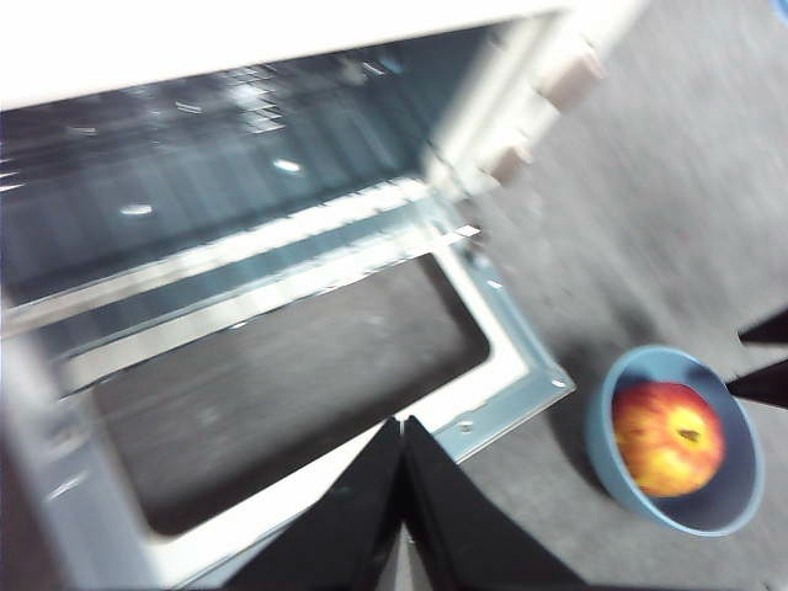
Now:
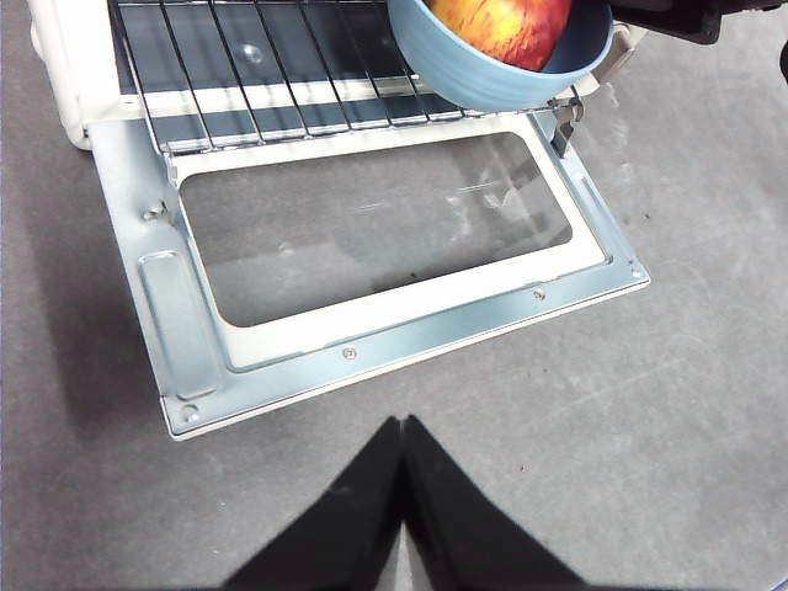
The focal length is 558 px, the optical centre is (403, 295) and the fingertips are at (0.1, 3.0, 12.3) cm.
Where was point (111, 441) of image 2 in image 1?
out of view
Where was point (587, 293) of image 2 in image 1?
[515, 415]
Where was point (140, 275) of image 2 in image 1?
[50, 520]
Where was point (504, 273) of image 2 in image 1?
[435, 407]
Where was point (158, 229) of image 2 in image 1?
[67, 451]
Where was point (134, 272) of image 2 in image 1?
[44, 516]
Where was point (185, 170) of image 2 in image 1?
[89, 376]
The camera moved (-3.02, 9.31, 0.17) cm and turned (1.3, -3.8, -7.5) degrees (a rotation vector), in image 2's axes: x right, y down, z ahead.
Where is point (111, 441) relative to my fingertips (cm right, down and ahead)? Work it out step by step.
Match in image 1: out of view, so can't triangulate
Depth ≈ 26.4 cm
Right of the camera ≈ -13.7 cm
Down from the camera ≈ 6.8 cm
Offset = (right, down, depth) − fingertips = (-13.7, 6.8, 26.4) − (0.1, 3.0, 12.3) = (-13.8, 3.8, 14.1) cm
Between the fingers? no
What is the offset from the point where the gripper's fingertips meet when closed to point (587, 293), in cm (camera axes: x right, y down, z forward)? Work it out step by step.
Match in image 1: (515, 415)
Lens distortion: small
Corrected for the turn = (515, 415) rotated by (-1.3, 3.8, 7.5) degrees = (537, 447)
Shift in y = 447 − 293 = 154 px
Pixels from centre = 447 − 295 = 152 px
Depth = (focal length × move down − pixels from centre × move ahead) ÷ shift = (558 × 9.31 − 152 × 0.17) ÷ 154 = (5194.98 − 25.84) ÷ 154 = 5169.14 ÷ 154 = 33.6 cm
Right of the camera = (x − centre x) × depth ÷ focal length = (587 − 403) × 33.6 ÷ 558 = 11.1 cm
Down from the camera = (y − centre y) × depth ÷ focal length = (293 − 295) × 33.6 ÷ 558 = -0.1 cm
Offset = (right, down, depth) − fingertips = (11.1, -0.1, 33.6) − (0.1, 3.0, 12.3) = (11.0, -3.1, 21.3) cm
Between the fingers? no
